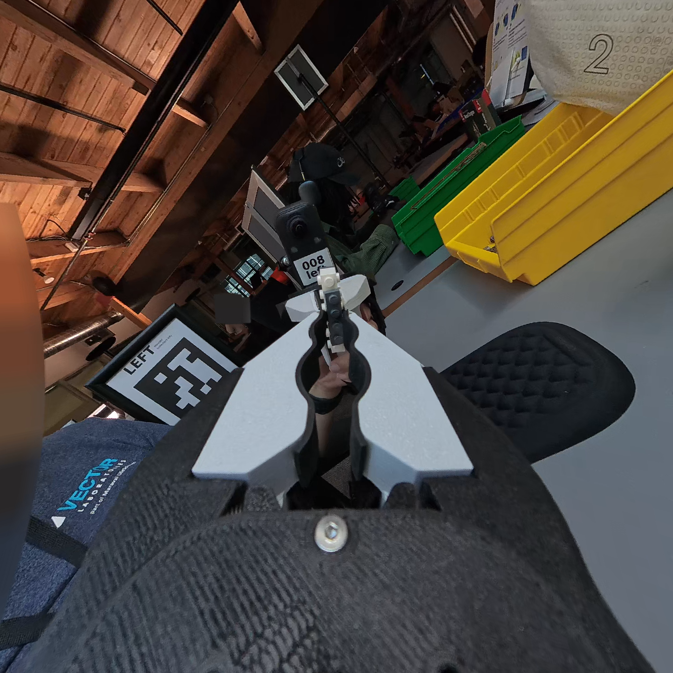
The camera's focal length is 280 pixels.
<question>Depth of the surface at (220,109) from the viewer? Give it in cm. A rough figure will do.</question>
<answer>420</answer>
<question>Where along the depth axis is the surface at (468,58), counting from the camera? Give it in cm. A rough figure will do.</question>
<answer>490</answer>
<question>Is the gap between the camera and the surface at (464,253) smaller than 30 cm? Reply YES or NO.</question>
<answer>NO</answer>
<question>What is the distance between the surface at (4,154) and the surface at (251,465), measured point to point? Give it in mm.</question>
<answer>4346</answer>
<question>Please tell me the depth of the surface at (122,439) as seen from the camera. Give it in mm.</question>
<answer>374</answer>
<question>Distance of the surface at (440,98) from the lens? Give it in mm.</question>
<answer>4626</answer>
